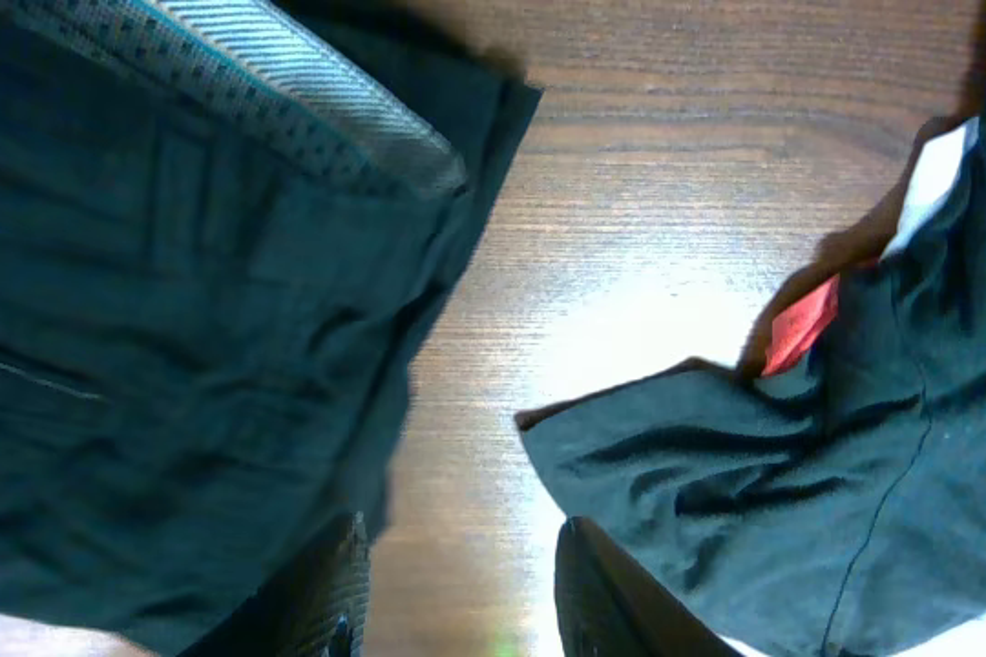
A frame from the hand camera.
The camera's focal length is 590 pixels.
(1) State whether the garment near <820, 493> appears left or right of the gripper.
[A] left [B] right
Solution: [B]
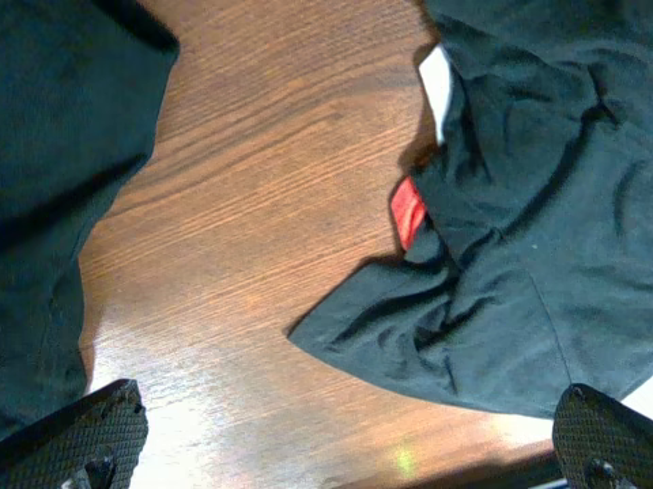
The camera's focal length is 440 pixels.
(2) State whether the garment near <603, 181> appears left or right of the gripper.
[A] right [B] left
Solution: [A]
